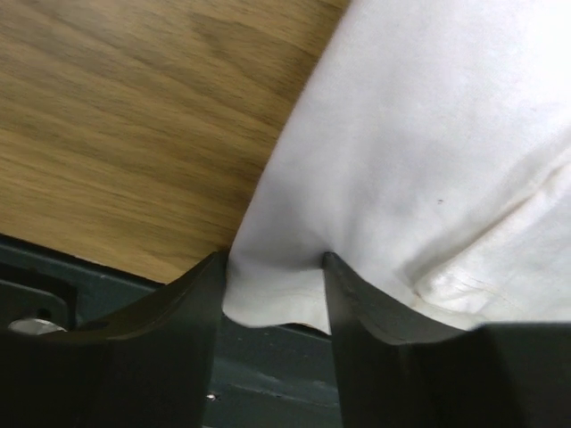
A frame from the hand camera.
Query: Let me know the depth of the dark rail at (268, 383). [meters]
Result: 0.215
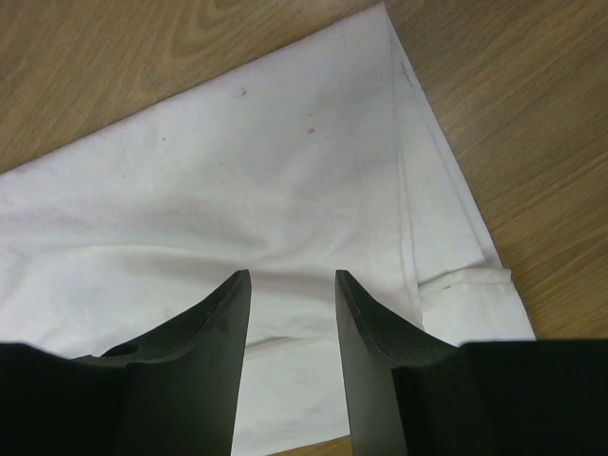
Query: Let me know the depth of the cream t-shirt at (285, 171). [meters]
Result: 0.187
